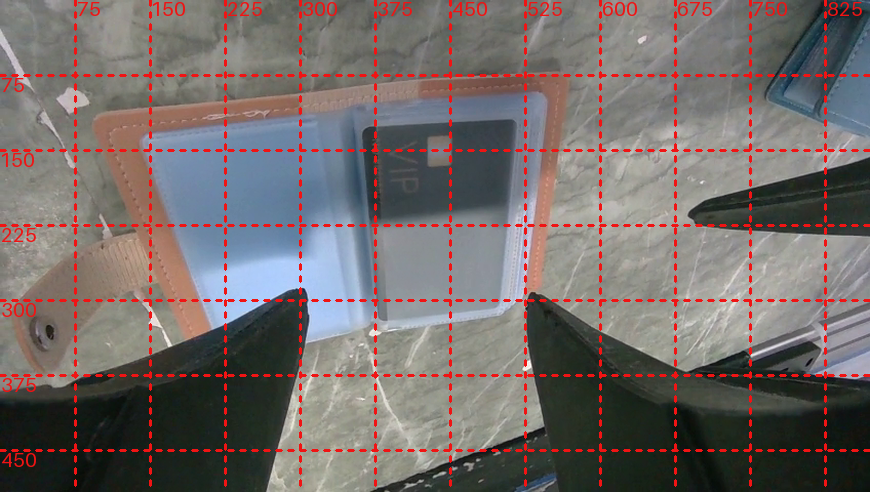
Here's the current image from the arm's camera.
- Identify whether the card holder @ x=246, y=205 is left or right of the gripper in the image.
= left
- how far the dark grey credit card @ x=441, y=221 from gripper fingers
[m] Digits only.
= 0.036
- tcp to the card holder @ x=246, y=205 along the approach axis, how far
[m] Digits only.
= 0.025
